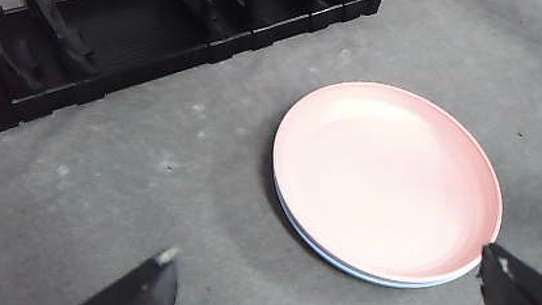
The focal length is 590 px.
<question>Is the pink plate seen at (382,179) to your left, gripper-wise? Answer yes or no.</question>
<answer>No</answer>
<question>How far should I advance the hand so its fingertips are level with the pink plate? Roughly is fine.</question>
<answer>15 inches</answer>
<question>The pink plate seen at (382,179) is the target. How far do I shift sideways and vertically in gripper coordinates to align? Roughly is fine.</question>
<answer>Right: 2 inches, down: 6 inches</answer>
